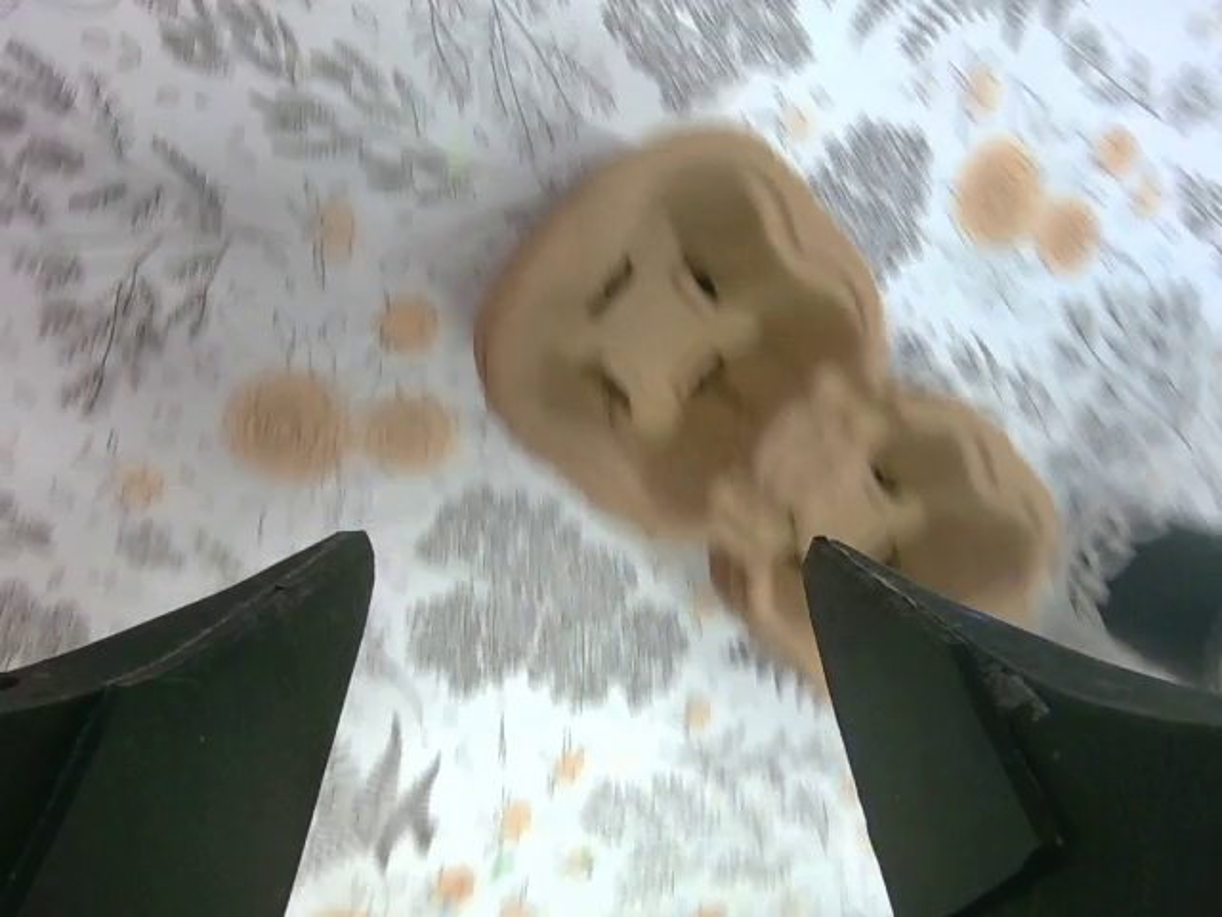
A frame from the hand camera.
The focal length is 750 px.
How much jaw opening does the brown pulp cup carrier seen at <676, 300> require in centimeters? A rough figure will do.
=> 10
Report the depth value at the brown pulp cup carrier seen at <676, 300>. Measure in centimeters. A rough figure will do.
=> 24
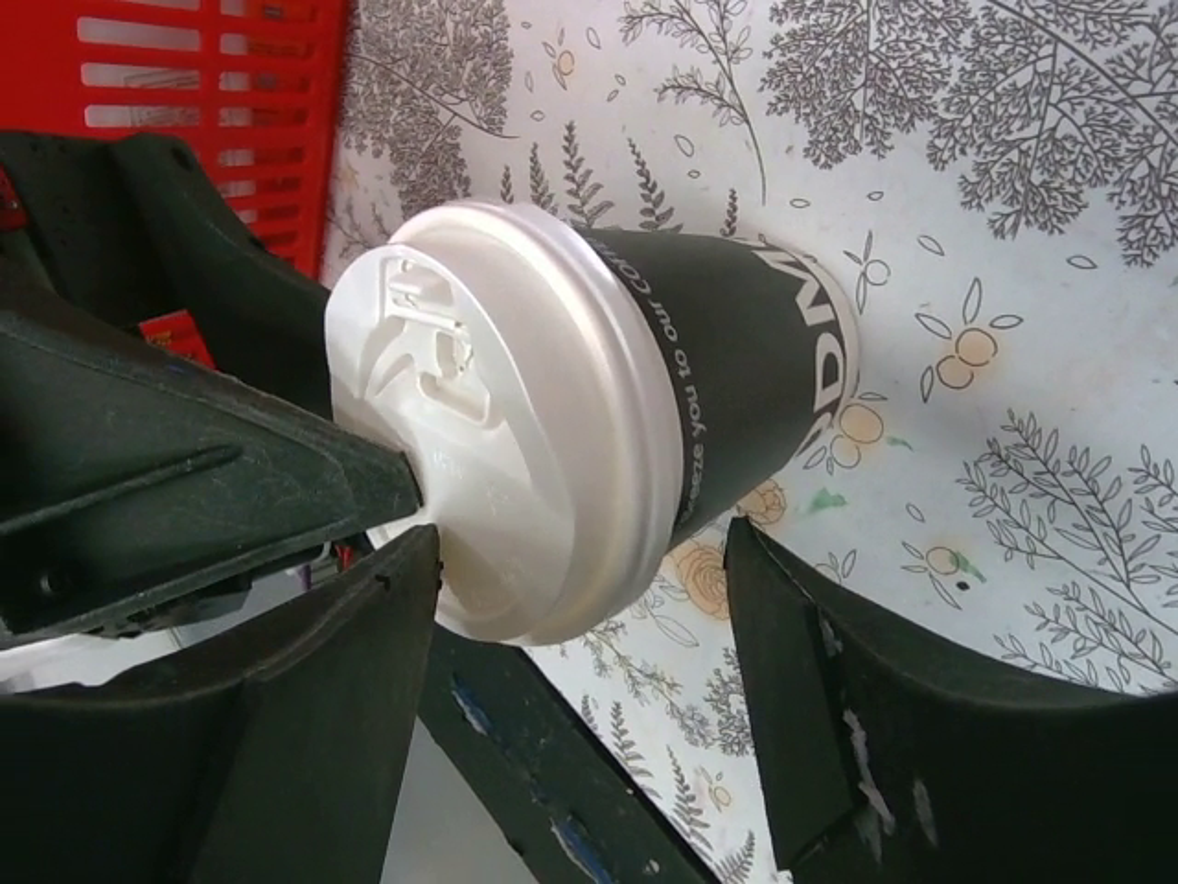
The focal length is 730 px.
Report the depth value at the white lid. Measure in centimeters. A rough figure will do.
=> 12
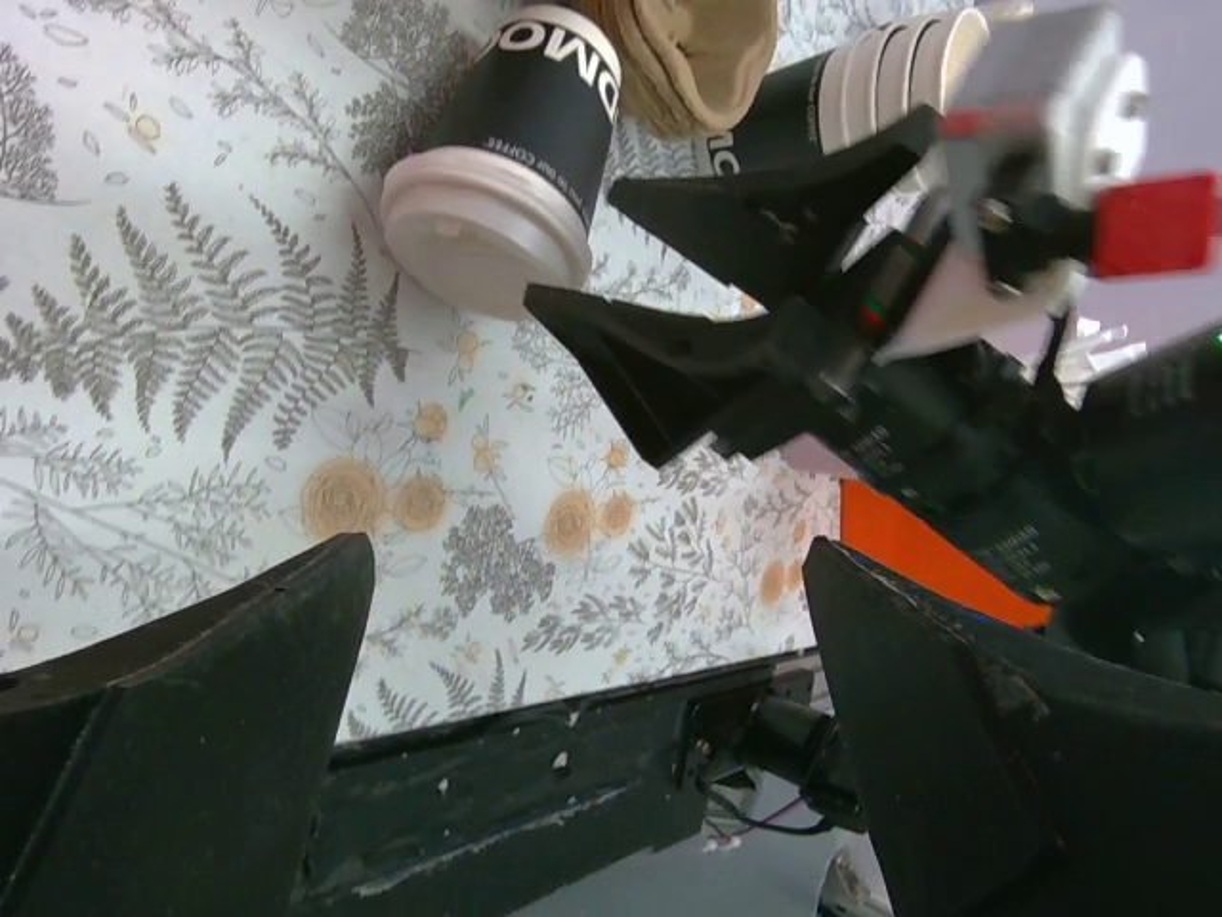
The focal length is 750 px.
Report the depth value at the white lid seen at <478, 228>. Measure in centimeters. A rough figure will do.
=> 28
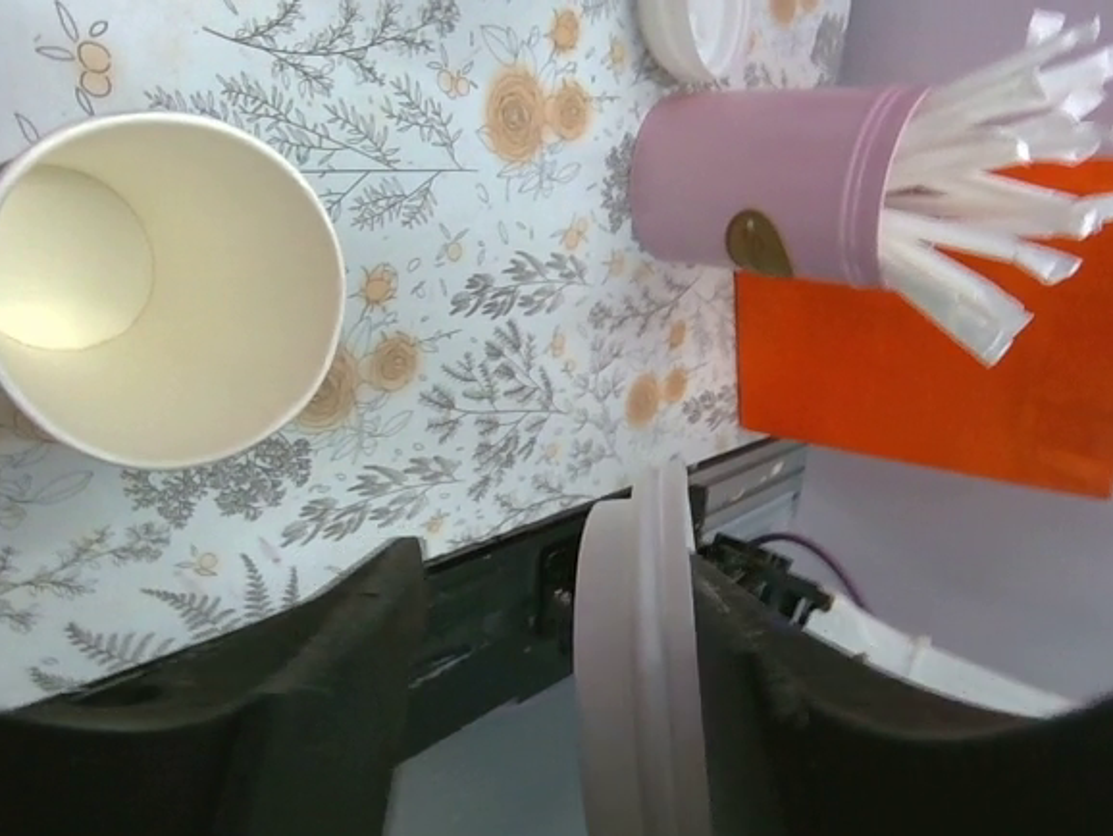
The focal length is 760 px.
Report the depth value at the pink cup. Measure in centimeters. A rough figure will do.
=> 41
